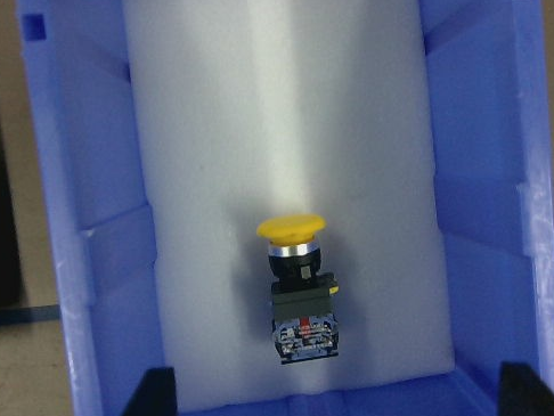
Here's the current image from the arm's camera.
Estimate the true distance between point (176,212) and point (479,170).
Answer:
17.1 cm
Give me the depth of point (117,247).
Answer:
24.9 cm
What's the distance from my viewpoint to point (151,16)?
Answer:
30.5 cm
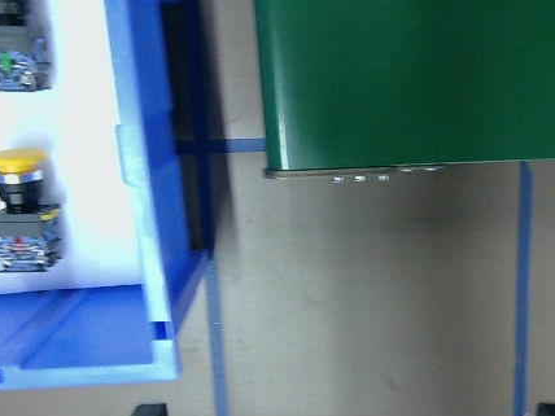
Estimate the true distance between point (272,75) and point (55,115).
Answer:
16.4 cm
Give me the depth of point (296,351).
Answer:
46.9 cm
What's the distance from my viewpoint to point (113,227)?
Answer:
43.5 cm
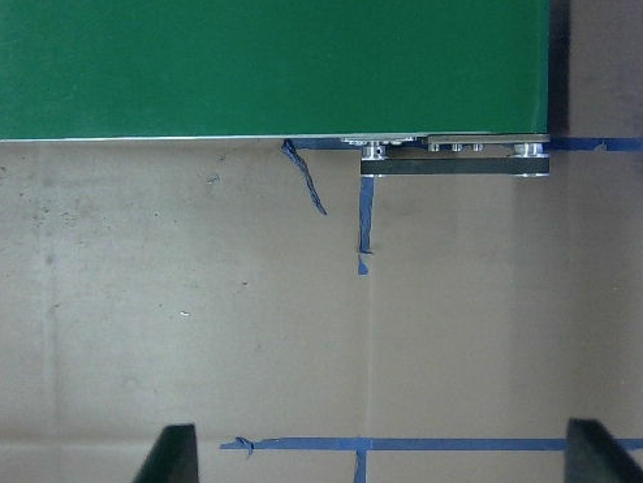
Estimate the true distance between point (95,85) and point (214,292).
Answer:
17.6 cm
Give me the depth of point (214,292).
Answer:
47.4 cm
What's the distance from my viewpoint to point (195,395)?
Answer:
48.6 cm
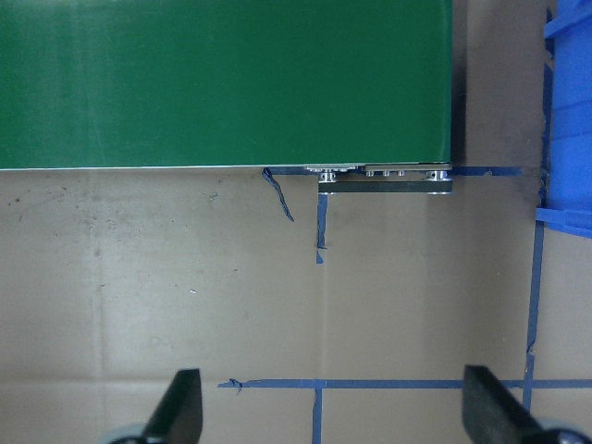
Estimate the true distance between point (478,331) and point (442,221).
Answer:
13.1 cm
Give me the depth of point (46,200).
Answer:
46.0 cm
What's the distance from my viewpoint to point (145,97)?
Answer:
38.4 cm
